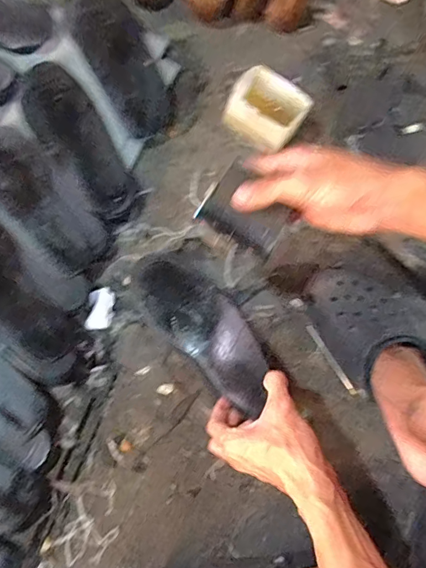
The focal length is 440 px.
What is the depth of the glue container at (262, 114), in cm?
62.1
